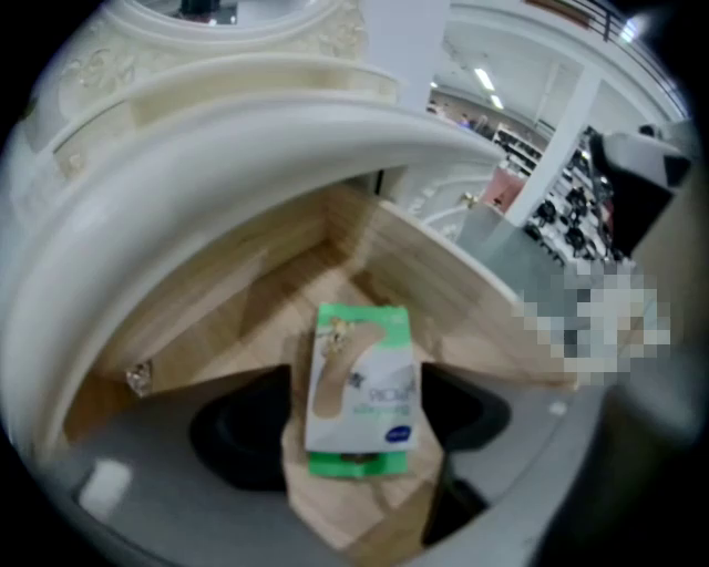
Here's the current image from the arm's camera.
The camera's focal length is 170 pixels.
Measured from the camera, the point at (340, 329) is 10.3 centimetres away.
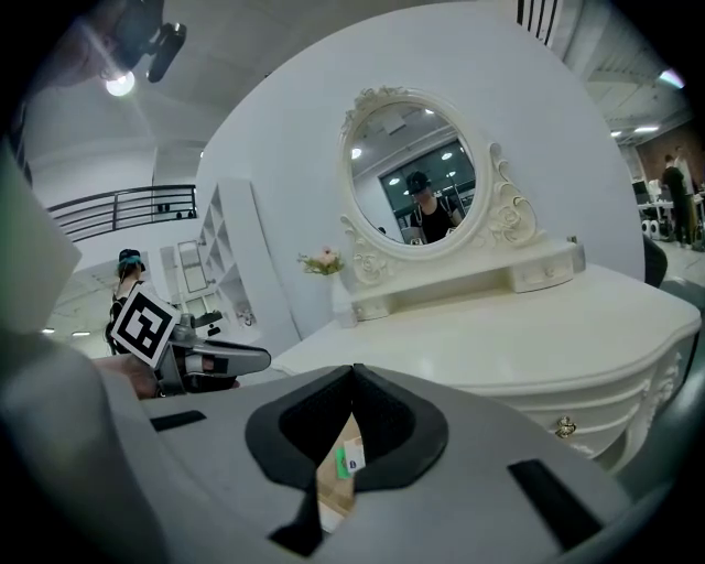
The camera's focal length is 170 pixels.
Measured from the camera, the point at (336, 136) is 60.2 centimetres away.
